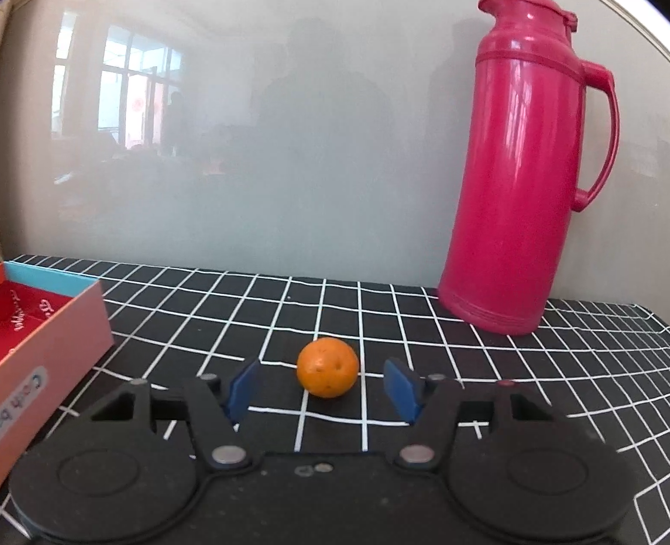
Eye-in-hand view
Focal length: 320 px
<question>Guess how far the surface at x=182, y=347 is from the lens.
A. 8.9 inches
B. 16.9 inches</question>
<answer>A</answer>
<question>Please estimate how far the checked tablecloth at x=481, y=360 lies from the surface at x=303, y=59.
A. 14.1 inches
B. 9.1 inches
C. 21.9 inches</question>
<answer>A</answer>
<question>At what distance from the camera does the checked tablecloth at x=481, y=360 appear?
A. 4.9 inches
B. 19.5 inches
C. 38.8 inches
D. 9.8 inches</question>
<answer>D</answer>
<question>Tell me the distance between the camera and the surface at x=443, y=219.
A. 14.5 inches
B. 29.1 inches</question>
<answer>A</answer>
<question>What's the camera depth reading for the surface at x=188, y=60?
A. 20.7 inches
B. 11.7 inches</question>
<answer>B</answer>
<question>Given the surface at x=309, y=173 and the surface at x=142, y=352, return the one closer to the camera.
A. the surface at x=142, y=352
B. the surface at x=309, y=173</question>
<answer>A</answer>
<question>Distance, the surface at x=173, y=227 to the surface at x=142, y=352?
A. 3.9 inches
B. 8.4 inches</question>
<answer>B</answer>
